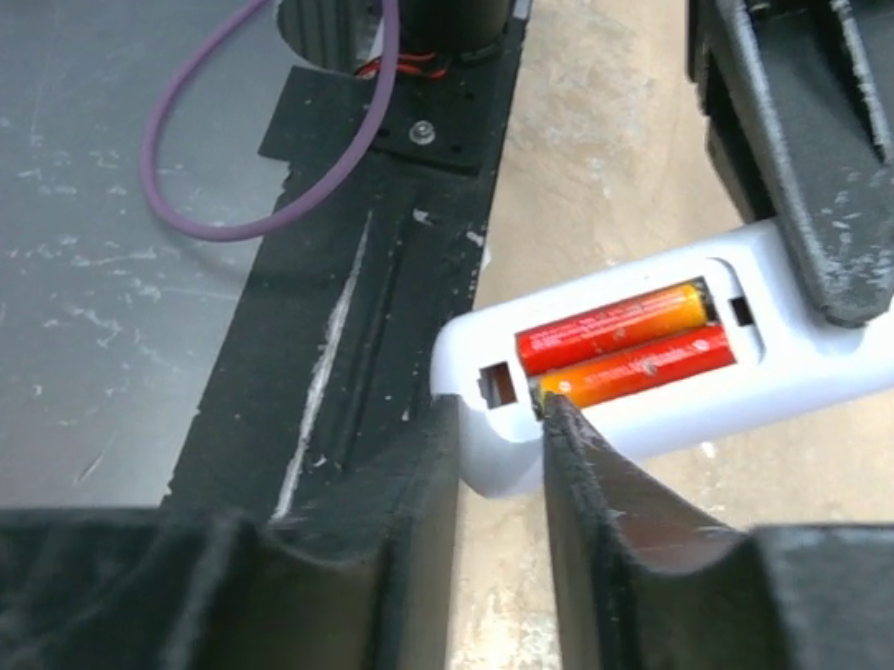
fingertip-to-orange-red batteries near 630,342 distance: 1.3in
